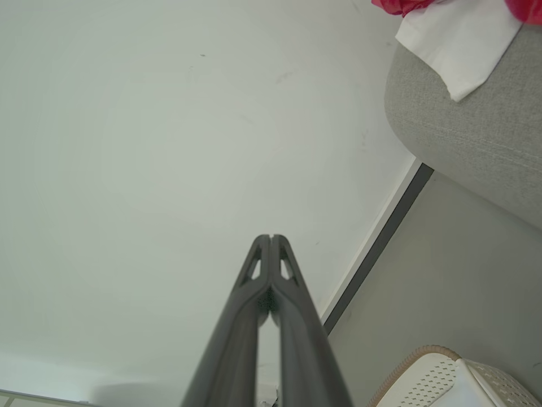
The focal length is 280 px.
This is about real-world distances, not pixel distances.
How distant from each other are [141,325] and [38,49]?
0.73 metres

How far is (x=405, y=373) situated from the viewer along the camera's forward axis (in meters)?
0.40

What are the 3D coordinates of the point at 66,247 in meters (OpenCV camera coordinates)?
(-0.528, 0.114, 0.691)

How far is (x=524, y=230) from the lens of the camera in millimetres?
456

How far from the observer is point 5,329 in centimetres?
78.1

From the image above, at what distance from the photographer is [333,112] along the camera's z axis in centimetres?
61.0

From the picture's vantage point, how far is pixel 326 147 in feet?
2.09

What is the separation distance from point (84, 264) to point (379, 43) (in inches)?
34.46

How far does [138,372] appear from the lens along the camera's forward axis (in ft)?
2.93

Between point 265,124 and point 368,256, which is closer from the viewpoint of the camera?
point 265,124

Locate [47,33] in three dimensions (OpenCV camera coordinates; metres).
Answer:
(-0.414, -0.315, 0.515)

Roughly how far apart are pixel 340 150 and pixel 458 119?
15.97 inches

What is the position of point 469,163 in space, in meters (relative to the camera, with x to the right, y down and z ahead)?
(0.179, -0.037, 0.246)

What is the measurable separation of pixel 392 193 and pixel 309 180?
220 mm

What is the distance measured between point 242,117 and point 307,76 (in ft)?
0.52

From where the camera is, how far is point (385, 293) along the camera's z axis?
736 mm

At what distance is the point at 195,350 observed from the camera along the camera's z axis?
86.3 cm

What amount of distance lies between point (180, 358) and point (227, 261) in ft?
1.40

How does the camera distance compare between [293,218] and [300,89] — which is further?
[293,218]

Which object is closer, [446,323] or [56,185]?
[446,323]

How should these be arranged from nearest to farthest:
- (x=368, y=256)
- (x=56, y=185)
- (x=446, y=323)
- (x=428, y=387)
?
(x=428, y=387) → (x=446, y=323) → (x=56, y=185) → (x=368, y=256)

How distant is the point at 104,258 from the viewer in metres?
0.71

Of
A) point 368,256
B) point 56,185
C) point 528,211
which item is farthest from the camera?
point 368,256
